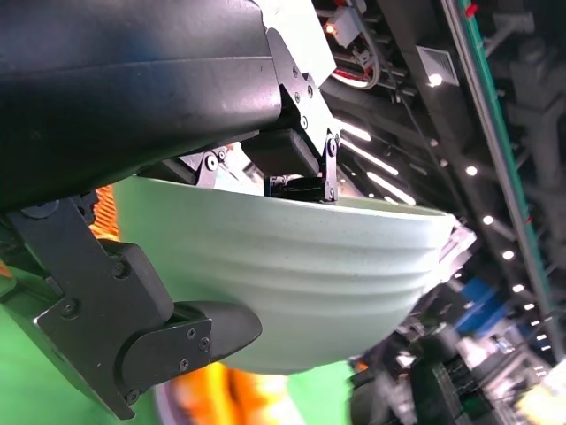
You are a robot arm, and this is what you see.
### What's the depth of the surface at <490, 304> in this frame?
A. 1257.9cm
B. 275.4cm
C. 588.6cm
C. 588.6cm

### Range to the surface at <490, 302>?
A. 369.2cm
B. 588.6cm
B. 588.6cm

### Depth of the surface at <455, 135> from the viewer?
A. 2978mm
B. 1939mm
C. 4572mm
C. 4572mm

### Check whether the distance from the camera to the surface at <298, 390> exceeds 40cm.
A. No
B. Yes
B. Yes

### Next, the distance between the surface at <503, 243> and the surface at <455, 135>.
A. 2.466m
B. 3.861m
A. 2.466m

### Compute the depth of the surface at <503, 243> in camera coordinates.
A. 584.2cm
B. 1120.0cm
A. 584.2cm

